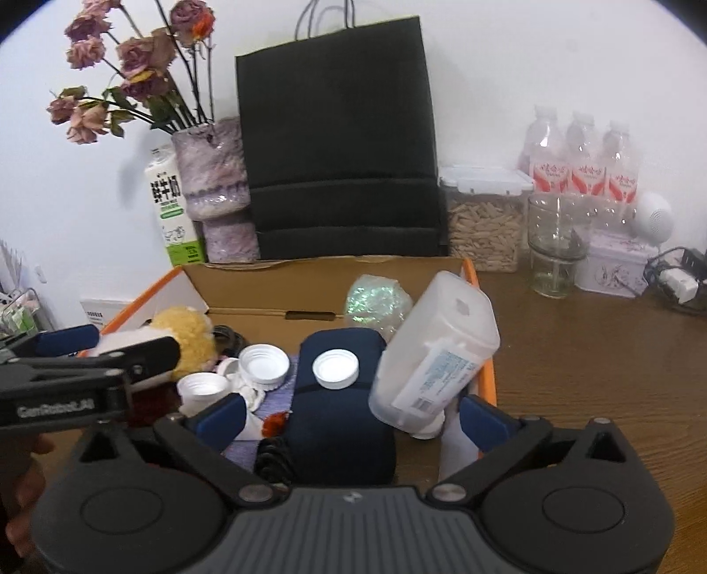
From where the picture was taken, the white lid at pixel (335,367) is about 22 cm away.
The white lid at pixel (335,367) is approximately 3 cm in width.
